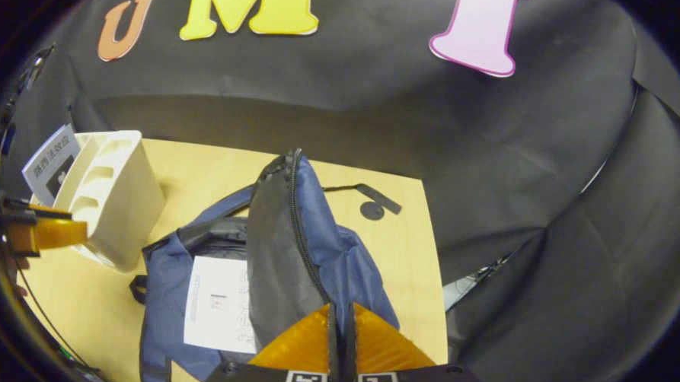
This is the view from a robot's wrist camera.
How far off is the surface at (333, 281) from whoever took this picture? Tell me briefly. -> About 14.2cm from the camera.
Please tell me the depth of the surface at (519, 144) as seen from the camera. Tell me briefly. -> Somewhere near 46.2cm.
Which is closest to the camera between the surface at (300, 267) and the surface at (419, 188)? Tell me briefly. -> The surface at (300, 267) is closer.
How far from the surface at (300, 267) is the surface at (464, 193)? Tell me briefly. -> Estimated: 59.6cm.
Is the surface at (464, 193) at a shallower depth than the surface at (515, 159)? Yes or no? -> No.
